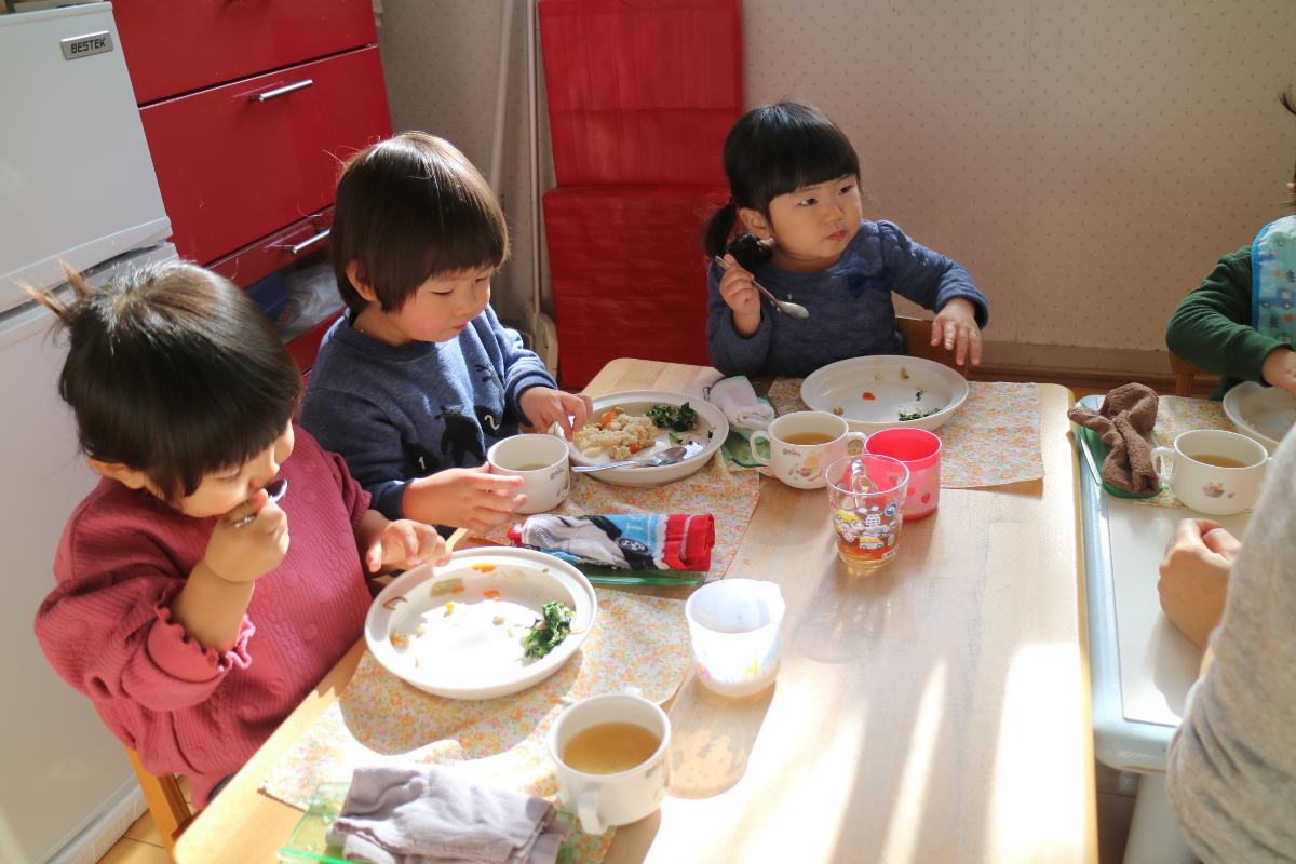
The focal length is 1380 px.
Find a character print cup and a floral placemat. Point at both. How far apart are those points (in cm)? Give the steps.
Character print cup: at (610, 758), depth ≈ 102.5 cm
Floral placemat: at (972, 433), depth ≈ 143.5 cm
Gap in the image plane ≈ 43.6 cm
Depth gap = 143.5 − 102.5 = 41.0 cm
Straight-line distance = √(gap in the image plane² + depth gap²) = √(43.6² + 41.0²) = 59.8 cm
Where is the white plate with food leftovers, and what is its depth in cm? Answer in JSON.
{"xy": [481, 622], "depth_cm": 120.2}
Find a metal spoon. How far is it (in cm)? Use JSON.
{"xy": [648, 461], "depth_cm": 139.7}
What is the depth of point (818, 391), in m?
1.55
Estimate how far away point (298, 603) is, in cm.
122.1
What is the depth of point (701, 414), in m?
1.49
